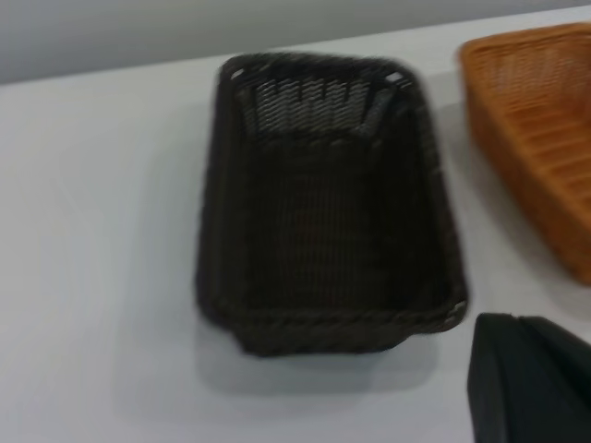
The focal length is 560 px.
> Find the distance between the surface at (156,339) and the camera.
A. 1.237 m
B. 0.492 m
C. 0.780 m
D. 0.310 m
B
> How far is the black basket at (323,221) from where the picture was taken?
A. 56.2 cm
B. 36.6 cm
A
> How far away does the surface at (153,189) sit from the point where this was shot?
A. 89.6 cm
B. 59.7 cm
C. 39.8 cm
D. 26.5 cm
B
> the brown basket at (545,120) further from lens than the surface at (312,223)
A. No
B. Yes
B
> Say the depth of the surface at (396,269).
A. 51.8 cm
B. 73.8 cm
A
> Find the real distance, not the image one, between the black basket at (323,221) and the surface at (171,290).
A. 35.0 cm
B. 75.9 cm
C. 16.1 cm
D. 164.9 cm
C
